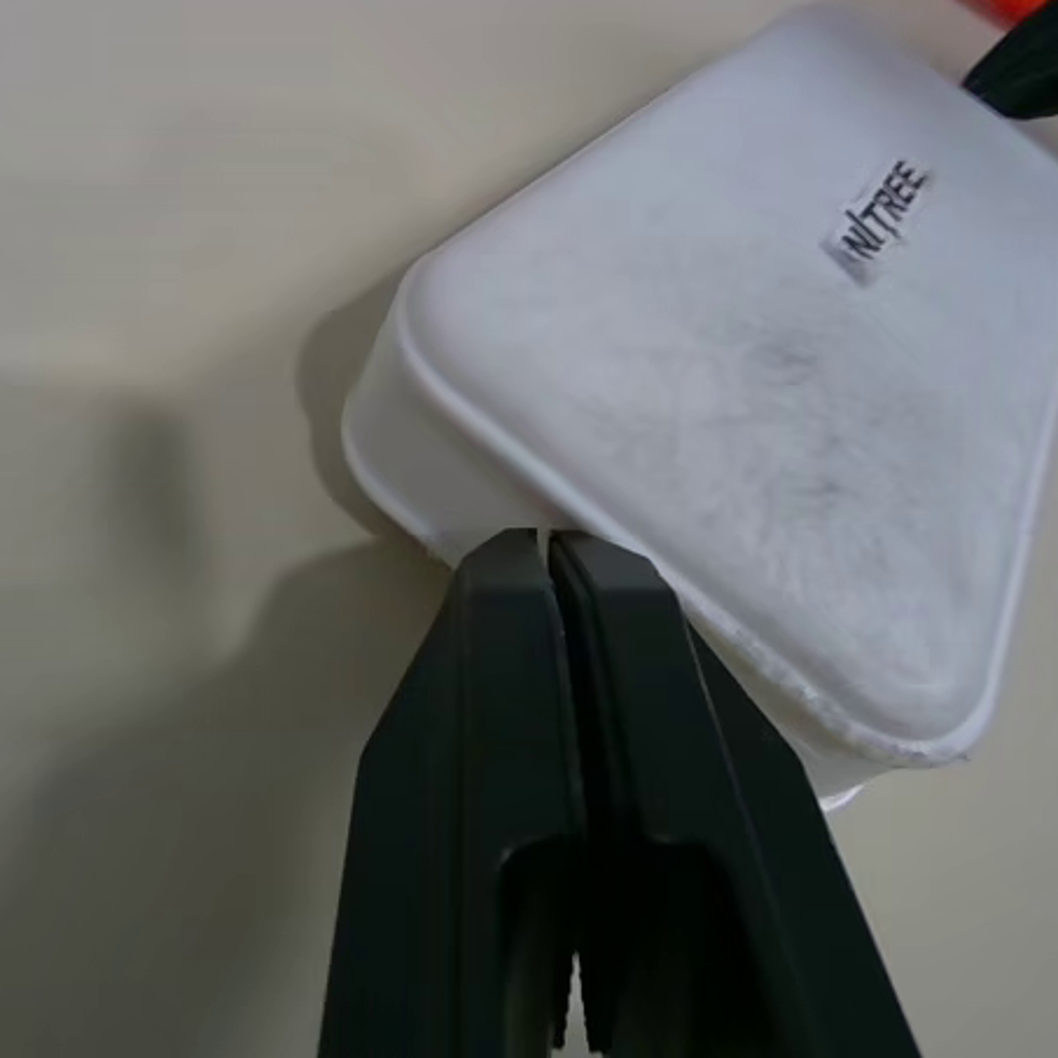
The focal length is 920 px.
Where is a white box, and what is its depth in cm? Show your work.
Pixel: (757, 344)
Edges: (511, 199), (1031, 531)
Size in pixels = √((1031 − 511)² + (531 − 199)²) = 617 px
True size ≈ 8.0 cm
Depth = focal length × true size / size in pixels = 920 × 8.0 / 617 = 11.9 cm
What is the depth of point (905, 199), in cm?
15.8
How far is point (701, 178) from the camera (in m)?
0.137
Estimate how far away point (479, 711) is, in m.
0.066
